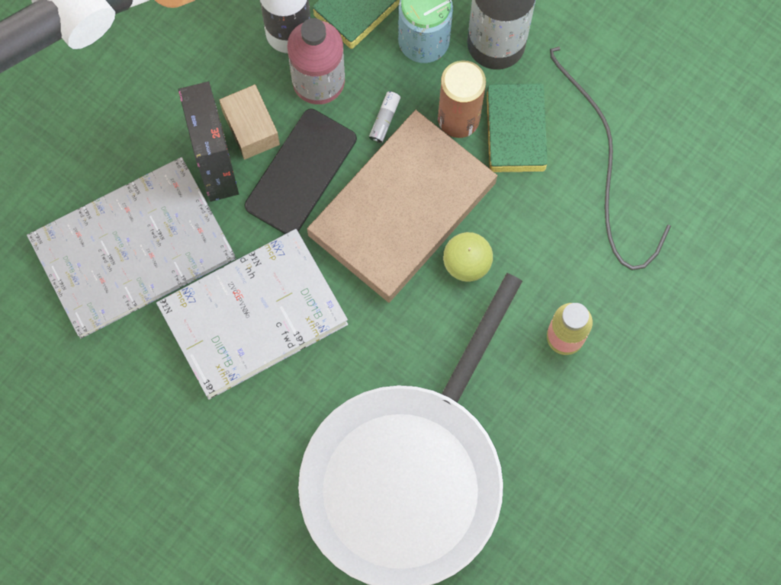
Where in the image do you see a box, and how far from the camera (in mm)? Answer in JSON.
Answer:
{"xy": [402, 206], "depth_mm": 1988}

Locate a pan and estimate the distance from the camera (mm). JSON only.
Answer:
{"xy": [406, 476], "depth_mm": 1933}

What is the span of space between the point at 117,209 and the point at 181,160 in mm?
101

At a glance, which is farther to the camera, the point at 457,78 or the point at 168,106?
the point at 168,106

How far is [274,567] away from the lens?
1.909m

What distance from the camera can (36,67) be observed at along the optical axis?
2.068 m

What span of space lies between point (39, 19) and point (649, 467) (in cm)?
88.6

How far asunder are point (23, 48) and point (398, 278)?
560mm

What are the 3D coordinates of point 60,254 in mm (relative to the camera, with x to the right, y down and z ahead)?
(-409, -47, 1989)

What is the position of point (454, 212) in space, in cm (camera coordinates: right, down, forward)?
(7.9, -9.9, 198.6)

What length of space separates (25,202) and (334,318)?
0.422 m

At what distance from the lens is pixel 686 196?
202.8cm

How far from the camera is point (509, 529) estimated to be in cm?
192.1

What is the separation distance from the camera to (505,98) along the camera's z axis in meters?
2.030

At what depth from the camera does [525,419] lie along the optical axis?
1955 millimetres

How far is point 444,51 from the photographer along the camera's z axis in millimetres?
2059

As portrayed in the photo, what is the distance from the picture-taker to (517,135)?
201.8 centimetres

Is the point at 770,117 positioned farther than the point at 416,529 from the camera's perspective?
Yes
